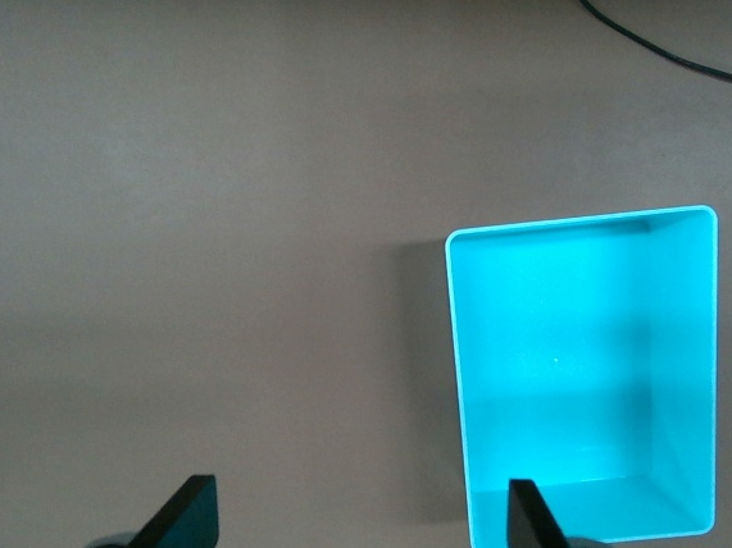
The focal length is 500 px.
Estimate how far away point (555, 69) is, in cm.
50.1
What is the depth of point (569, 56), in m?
0.499
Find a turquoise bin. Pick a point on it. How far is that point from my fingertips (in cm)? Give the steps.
Where the fingertips would meet: pixel (366, 489), depth ≈ 16.4 cm
Turquoise bin: pixel (582, 316), depth ≈ 53.8 cm
Forward = object depth - fingertip depth = 53.8 - 16.4 = 37.4 cm
Right of the fingertips ≈ 21.0 cm
Down from the fingertips ≈ -5.2 cm
Distance = √(forward² + right² + down²) = √(37.4² + 21.0² + (-5.2)²) = 43.2 cm
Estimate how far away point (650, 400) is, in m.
0.551
